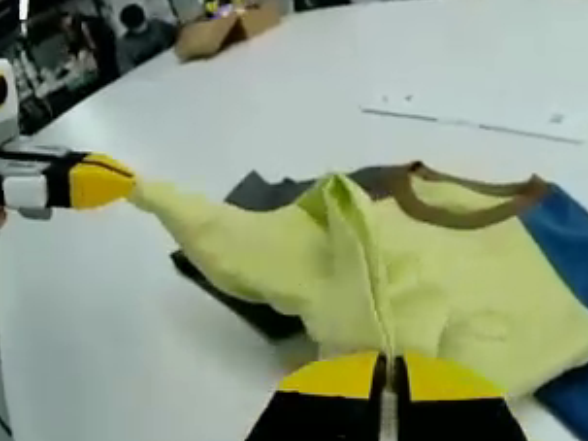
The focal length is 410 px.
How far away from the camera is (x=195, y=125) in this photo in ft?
2.375

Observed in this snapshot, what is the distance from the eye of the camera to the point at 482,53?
55.2 cm

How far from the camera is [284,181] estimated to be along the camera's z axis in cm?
45.0

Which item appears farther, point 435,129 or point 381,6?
point 381,6

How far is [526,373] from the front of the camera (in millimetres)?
190

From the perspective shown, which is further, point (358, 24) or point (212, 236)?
point (358, 24)

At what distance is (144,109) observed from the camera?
978 mm

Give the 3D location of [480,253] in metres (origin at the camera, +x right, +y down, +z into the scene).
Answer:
(0.131, 0.026, 0.272)

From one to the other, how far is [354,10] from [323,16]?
12.0cm

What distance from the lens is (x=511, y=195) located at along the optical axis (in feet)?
0.988

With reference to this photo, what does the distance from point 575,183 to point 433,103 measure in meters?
0.233

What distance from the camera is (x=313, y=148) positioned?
49.3 centimetres

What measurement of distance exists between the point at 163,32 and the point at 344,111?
2.805 m

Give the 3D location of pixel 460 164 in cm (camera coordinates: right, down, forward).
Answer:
(15.7, -5.2, 36.5)

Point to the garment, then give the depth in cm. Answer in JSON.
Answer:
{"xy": [441, 274], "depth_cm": 27.3}

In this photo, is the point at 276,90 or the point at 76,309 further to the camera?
the point at 276,90

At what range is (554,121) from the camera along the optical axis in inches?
14.06

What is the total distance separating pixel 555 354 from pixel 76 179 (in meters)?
0.307
